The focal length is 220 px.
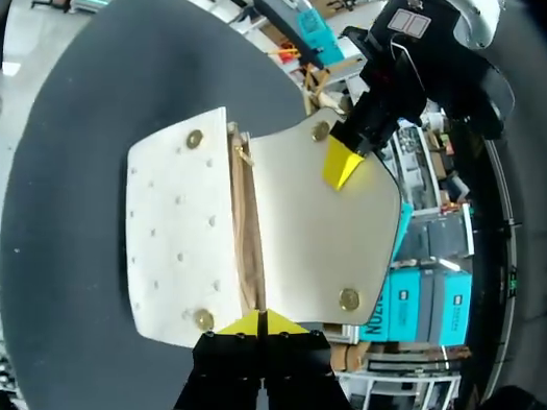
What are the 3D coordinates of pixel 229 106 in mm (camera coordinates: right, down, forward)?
(-87, -205, 420)

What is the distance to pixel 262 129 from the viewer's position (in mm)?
500

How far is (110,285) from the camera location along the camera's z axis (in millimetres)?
189

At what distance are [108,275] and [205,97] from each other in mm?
339

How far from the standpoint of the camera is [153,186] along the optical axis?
0.626 ft

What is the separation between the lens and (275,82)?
0.616 m

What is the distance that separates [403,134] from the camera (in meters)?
2.448

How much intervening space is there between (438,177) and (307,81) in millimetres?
2261

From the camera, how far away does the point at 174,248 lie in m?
0.171

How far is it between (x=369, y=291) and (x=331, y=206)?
7.5cm

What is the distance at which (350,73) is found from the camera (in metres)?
2.964

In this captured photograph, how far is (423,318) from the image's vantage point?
0.761 meters

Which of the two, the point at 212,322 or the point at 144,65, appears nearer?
the point at 212,322

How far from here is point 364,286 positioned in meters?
0.154

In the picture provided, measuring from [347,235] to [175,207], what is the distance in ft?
0.477

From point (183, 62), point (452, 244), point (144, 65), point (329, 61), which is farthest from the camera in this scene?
point (329, 61)

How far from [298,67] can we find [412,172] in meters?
1.891

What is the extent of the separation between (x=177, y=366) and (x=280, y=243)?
23.2cm

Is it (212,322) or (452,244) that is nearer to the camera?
(212,322)

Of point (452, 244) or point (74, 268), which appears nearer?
point (74, 268)

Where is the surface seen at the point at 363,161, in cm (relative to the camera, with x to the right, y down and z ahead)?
(6.9, -3.5, 16.0)

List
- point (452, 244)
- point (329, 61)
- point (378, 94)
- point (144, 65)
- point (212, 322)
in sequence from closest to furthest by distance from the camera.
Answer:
point (378, 94) < point (212, 322) < point (144, 65) < point (452, 244) < point (329, 61)

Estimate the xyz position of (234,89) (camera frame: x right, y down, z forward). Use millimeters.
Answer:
(-83, -263, 445)
